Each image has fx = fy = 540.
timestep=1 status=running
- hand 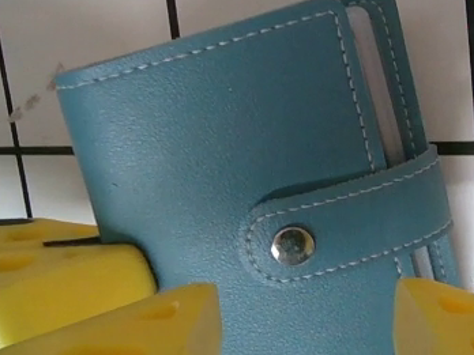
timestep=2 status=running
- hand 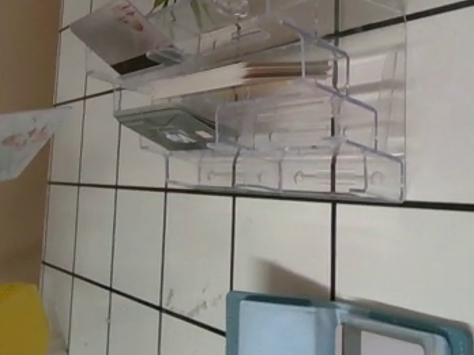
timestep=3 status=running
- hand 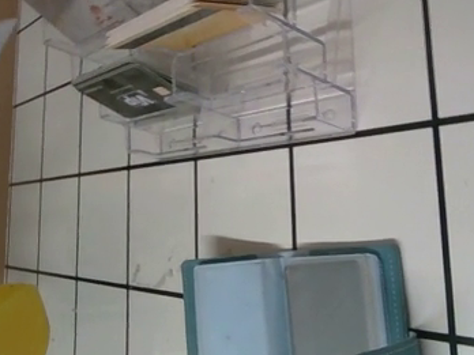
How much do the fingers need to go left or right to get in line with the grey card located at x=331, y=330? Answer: 0.6 inches right
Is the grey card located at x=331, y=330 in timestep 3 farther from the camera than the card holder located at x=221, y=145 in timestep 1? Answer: yes
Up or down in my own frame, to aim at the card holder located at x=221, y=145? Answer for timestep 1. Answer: up
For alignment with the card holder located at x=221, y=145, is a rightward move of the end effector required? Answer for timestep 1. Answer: no
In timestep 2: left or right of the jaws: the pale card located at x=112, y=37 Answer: left
